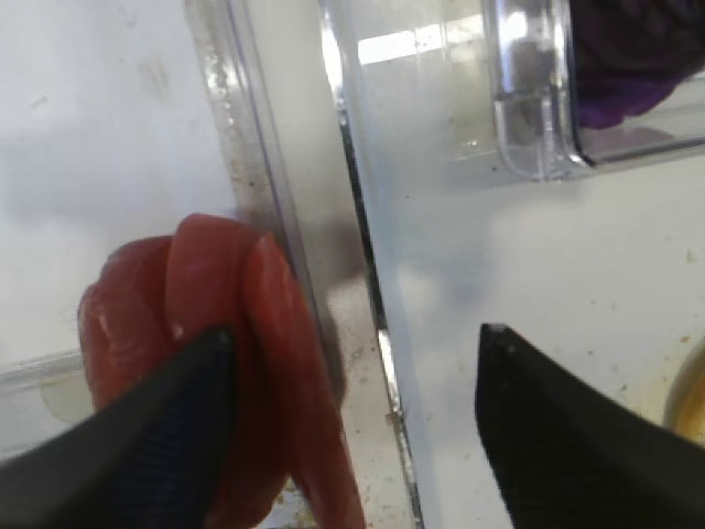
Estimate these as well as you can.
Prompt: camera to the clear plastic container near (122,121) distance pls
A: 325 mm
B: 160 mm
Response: B: 160 mm

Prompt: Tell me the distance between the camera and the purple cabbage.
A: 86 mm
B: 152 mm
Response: B: 152 mm

